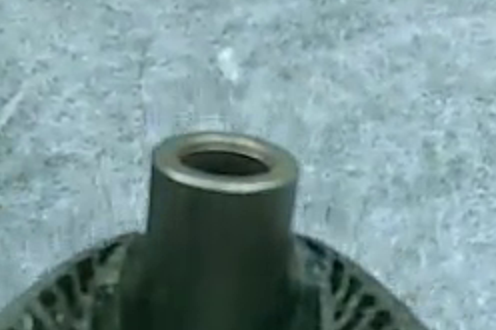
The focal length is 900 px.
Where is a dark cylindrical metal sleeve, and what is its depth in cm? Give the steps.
Position in the image: (217, 269)
Endpoints: (127, 263), (294, 305)
Size in the image = √((294 − 127)² + (305 − 263)²) = 172 px
Real size ≈ 2.1 cm
Distance = focal length × real size ÷ size in the image = 900 × 2.1 ÷ 172 = 11.0 cm
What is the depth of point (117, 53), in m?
0.224
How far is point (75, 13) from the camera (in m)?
0.228
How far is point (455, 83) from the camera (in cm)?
22.0
